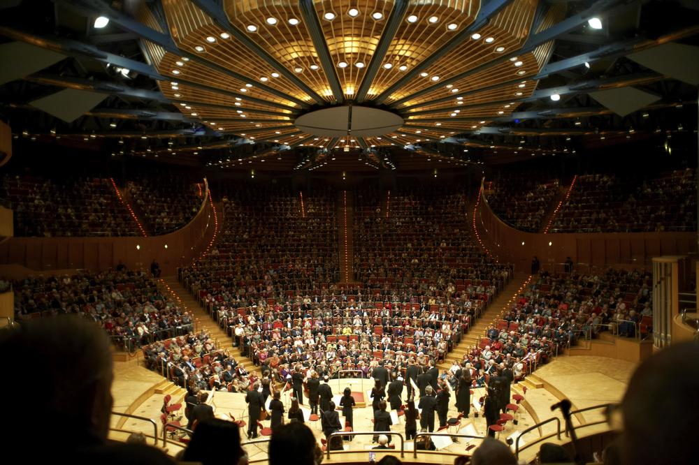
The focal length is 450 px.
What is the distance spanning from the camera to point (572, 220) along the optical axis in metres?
22.3

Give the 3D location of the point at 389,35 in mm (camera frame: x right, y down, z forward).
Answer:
(644, -3155, 7254)

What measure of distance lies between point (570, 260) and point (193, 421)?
1857cm

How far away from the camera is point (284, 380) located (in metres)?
14.1

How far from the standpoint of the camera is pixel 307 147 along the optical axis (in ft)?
79.0

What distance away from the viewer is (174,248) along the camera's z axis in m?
23.5

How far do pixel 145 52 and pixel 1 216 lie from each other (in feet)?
22.4

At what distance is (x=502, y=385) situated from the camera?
10898 millimetres

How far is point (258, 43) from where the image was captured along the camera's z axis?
25.2 feet

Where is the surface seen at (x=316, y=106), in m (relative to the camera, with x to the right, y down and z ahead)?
(-0.79, -3.05, 10.95)

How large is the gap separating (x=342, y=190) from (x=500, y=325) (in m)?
15.2

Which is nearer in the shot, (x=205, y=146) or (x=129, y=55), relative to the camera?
(x=129, y=55)

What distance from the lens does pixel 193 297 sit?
20.8 metres

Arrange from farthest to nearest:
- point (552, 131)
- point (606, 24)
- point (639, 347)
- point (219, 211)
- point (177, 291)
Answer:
point (219, 211)
point (177, 291)
point (552, 131)
point (639, 347)
point (606, 24)

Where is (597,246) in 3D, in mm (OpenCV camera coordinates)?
(11458, 661, 20859)

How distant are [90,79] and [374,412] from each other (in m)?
10.0

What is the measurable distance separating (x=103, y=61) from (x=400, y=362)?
11.4 metres

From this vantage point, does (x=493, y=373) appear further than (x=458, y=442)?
Yes

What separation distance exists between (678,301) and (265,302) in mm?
14626

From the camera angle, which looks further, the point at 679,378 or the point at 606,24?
the point at 606,24

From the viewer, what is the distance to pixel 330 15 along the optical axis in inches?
265

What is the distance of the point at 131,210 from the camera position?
23.1 metres

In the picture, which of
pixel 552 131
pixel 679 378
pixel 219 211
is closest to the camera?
pixel 679 378
